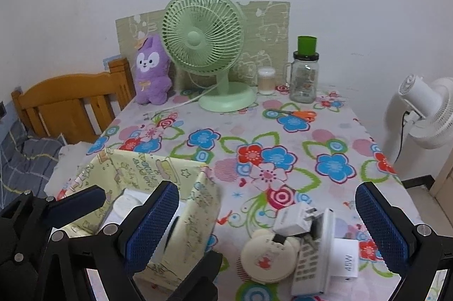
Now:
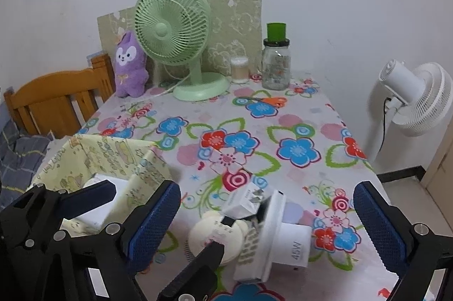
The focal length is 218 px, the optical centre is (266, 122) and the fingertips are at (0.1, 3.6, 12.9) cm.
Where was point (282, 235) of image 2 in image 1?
[335, 250]
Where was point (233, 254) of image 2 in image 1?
[287, 270]
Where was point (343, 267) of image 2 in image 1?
[385, 275]
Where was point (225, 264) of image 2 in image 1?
[280, 280]
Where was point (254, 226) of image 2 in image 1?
[308, 243]
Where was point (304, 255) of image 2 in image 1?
[355, 266]
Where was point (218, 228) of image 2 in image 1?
[271, 246]
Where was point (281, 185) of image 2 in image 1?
[325, 201]
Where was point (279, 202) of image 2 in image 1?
[331, 219]
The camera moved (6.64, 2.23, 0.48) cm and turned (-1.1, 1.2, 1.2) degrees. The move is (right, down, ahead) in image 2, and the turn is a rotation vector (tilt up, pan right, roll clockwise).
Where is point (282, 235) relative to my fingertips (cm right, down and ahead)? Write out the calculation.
Same point in image 1: (335, 250)
Lens distortion: too large to triangulate
Depth ≈ 22.9 cm
Right of the camera ≈ 1.9 cm
Down from the camera ≈ 13.3 cm
Offset = (right, down, depth) − fingertips = (1.9, 13.3, 22.9) − (0.1, 3.6, 12.9) = (1.8, 9.7, 10.0) cm
Between the fingers? no
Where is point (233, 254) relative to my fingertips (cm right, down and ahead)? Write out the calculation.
Same point in image 1: (287, 270)
Lens distortion: too large to triangulate
Depth ≈ 22.5 cm
Right of the camera ≈ -4.0 cm
Down from the camera ≈ 16.0 cm
Offset = (right, down, depth) − fingertips = (-4.0, 16.0, 22.5) − (0.1, 3.6, 12.9) = (-4.1, 12.4, 9.6) cm
Between the fingers? no
